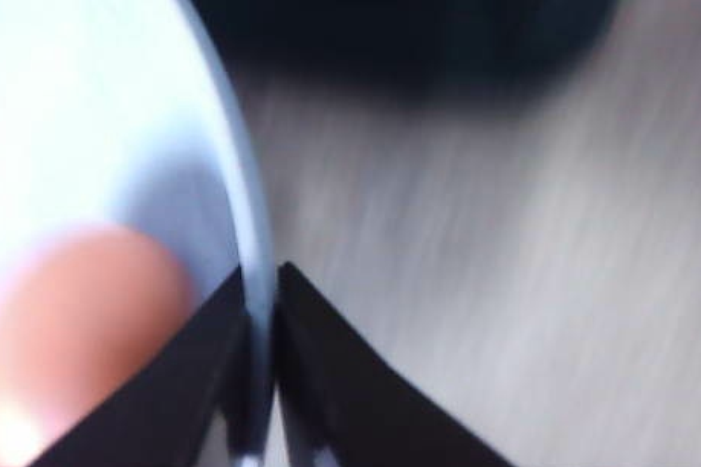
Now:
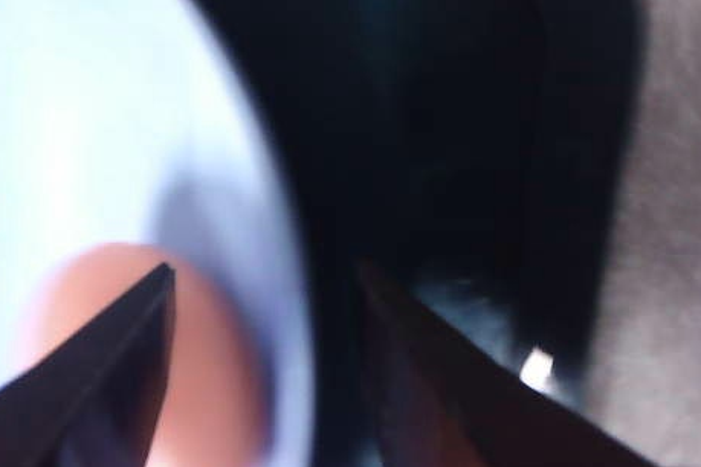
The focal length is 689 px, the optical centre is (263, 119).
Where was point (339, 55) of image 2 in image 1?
out of view
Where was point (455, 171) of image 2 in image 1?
out of view
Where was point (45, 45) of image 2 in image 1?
out of view
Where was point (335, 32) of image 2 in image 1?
out of view
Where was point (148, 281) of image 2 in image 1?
on the gripper
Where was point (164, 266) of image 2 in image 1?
on the gripper
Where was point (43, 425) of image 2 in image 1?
on the gripper
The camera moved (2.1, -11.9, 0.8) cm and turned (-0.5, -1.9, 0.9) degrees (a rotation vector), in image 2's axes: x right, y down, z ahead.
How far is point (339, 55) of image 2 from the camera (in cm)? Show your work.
Match in image 1: out of view, so can't triangulate
Depth by eye ≈ 13.3 cm
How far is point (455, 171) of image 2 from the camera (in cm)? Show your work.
Match in image 1: out of view, so can't triangulate
Depth by eye ≈ 12.4 cm
